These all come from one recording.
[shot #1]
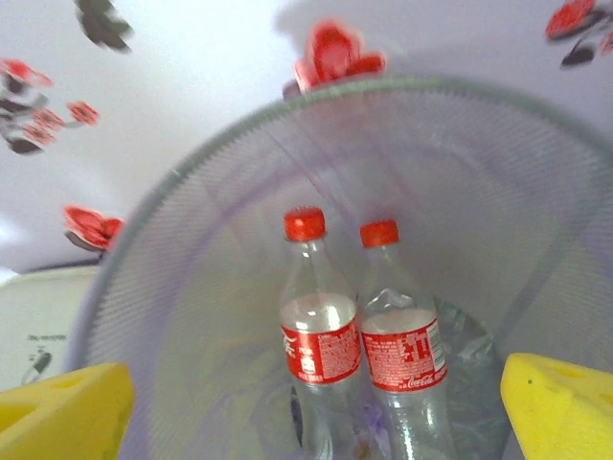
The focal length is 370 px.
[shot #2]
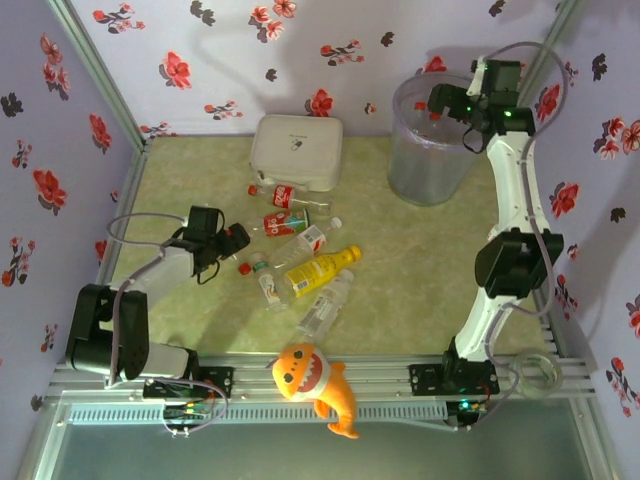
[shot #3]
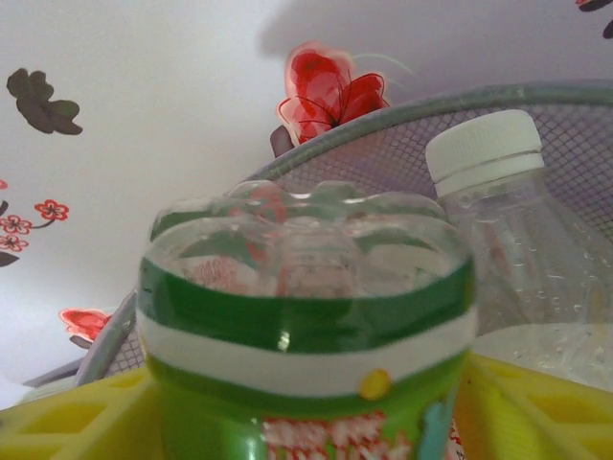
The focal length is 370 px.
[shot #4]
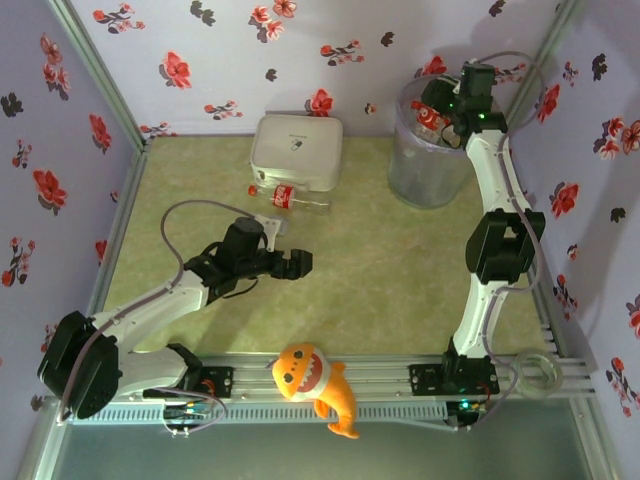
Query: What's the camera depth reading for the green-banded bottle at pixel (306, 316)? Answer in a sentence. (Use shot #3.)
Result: The green-banded bottle at pixel (306, 316) is at a depth of 7.3 cm.
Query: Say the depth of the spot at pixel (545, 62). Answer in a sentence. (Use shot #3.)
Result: The image puts the spot at pixel (545, 62) at a depth of 24.4 cm.
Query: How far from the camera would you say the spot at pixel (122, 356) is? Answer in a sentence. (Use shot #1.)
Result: The z-distance from the camera to the spot at pixel (122, 356) is 18.7 cm.
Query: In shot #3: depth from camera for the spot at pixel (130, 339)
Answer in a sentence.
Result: The spot at pixel (130, 339) sits 15.6 cm from the camera.
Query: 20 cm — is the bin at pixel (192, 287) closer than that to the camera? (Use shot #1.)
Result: nope
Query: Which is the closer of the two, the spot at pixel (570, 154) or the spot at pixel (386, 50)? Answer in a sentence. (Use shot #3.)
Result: Measured from the camera, the closer of the spot at pixel (570, 154) and the spot at pixel (386, 50) is the spot at pixel (570, 154).
